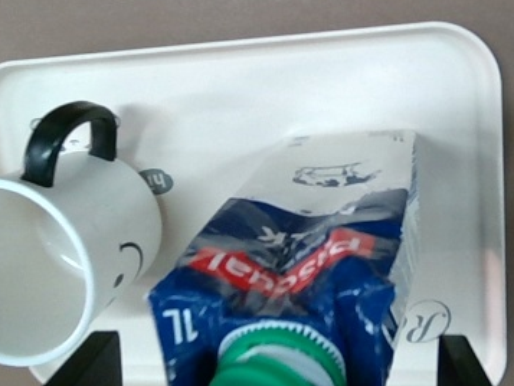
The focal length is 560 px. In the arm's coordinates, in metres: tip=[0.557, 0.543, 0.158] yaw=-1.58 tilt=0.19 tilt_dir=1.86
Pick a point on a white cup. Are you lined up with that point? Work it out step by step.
White cup: pixel (22, 257)
Where the gripper would land: (285, 350)
Offset right in the image ≈ -0.187 m
Offset up in the image ≈ -0.029 m (as if seen from straight overhead; perspective puts the point's pixel above the landing spot)
Image right, in the arm's axes = (cos(yaw), sin(yaw)) = (cos(-1.58), sin(-1.58)) = (-0.009, -1.000)
Image up, in the arm's axes = (-sin(yaw), cos(yaw)) = (1.000, -0.009)
Move = offset right × image right + offset up × image up = -0.187 × (-0.009, -1.000) + (-0.029) × (1.000, -0.009) = (-0.027, 0.187) m
Goal = tip + move = (0.557, 0.543) + (-0.027, 0.187) = (0.530, 0.730) m
Length of the move = √((-0.027)² + 0.187²) = 0.189 m
Lined up (within 0.02 m)? 0.189 ≥ 0.02, so no
